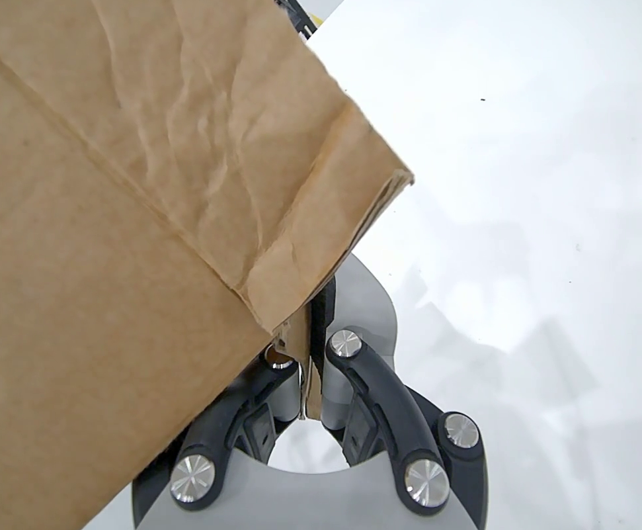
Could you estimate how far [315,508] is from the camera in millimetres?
54

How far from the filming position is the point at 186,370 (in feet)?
0.22

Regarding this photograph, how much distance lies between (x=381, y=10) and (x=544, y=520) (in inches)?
18.42

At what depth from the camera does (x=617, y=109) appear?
7.16 inches

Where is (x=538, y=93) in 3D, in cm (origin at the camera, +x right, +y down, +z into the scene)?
(15.3, -12.1, 21.6)

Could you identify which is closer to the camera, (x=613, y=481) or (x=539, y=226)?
(x=613, y=481)

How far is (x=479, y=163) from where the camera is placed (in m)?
0.23

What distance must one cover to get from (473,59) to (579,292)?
0.678 ft

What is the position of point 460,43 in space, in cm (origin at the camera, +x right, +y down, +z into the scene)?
(12.0, -19.4, 26.9)

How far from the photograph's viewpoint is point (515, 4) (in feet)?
0.80

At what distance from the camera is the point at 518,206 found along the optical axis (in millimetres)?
205

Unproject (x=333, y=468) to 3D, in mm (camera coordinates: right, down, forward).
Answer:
(6, 150, 230)

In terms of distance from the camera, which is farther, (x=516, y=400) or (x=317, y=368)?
(x=516, y=400)

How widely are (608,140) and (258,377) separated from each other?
0.24 meters

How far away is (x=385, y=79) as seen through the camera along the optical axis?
313 mm

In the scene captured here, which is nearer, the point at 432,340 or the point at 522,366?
the point at 522,366

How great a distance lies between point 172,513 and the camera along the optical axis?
0.181 ft

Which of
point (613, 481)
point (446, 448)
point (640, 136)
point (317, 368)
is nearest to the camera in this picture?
point (446, 448)

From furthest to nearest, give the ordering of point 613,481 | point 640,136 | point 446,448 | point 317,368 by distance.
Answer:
1. point 640,136
2. point 613,481
3. point 317,368
4. point 446,448

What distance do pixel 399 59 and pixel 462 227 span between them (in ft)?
0.66

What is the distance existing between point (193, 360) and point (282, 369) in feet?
0.08

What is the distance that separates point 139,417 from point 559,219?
0.748 ft

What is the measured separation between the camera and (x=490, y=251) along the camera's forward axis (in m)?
0.21
